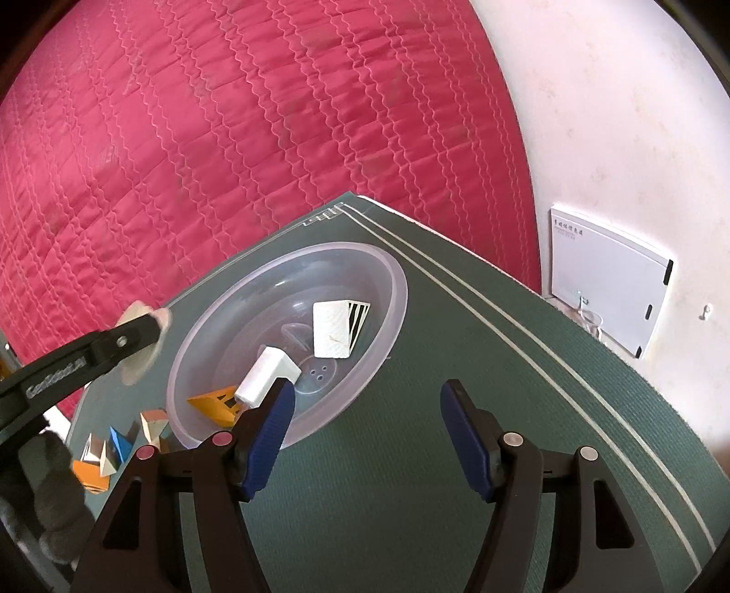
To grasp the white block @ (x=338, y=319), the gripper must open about 1.4 in.
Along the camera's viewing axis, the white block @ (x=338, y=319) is 8.2 in out.
